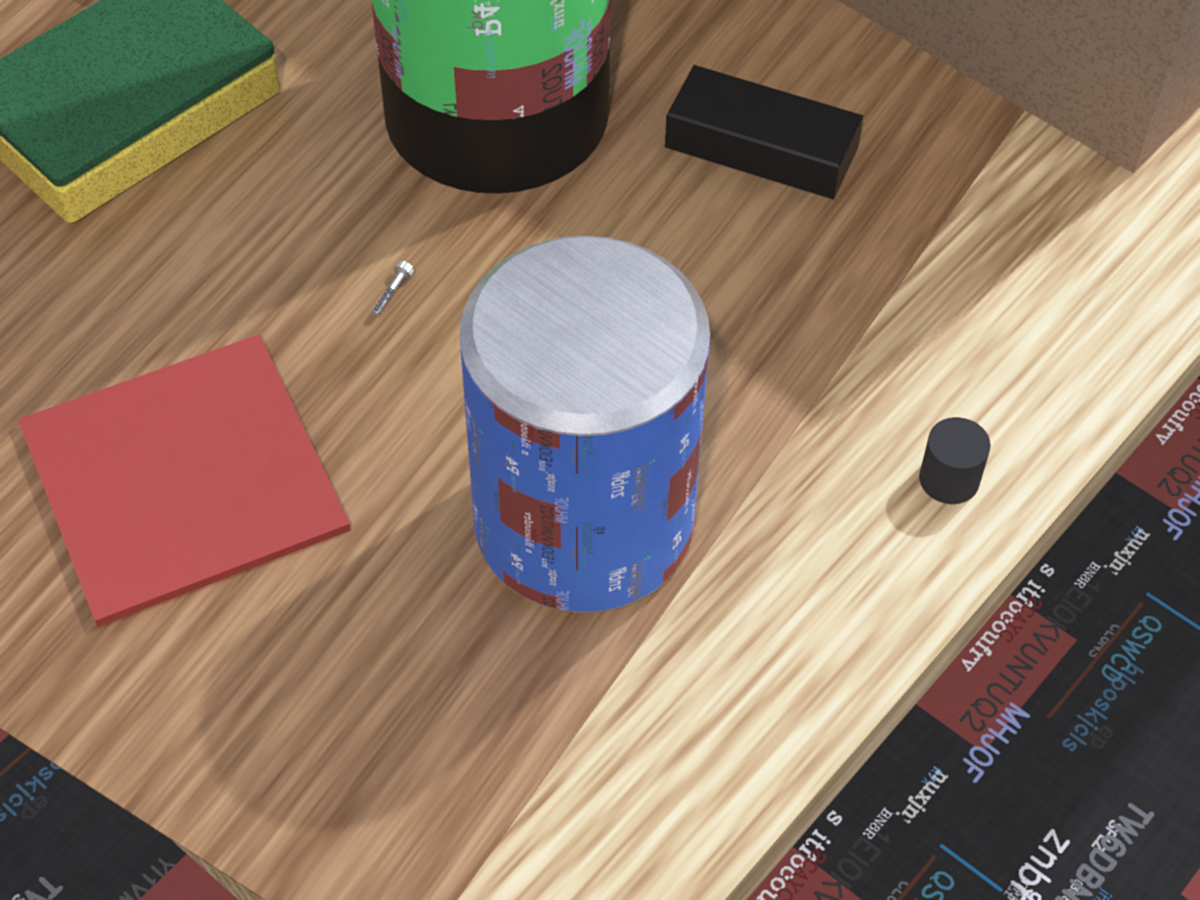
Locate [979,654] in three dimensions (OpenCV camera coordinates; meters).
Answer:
(0.266, 0.143, 1.434)

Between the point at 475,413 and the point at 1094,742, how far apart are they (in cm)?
89.7

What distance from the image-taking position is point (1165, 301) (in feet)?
2.46

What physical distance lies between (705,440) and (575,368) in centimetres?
13.0

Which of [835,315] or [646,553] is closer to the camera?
[646,553]

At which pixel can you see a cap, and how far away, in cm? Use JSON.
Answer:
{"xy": [954, 460], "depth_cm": 68.3}

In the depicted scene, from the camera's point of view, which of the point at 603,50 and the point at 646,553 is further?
the point at 603,50

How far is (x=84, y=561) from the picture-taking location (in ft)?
2.22

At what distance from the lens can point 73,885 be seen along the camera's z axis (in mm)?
1331

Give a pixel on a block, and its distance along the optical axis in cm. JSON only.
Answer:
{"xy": [763, 131], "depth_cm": 77.0}

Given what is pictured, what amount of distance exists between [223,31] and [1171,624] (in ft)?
2.97

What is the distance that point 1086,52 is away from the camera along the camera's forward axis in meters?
0.76

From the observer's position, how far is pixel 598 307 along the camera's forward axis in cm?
60.6

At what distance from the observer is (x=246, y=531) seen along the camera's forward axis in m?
0.69

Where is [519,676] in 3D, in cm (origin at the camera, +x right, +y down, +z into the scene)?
(-2.6, 7.3, 66.0)

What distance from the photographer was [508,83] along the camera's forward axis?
72.9 centimetres

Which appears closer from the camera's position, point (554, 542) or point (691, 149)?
point (554, 542)

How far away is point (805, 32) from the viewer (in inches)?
32.58

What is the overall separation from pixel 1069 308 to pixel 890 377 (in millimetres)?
75
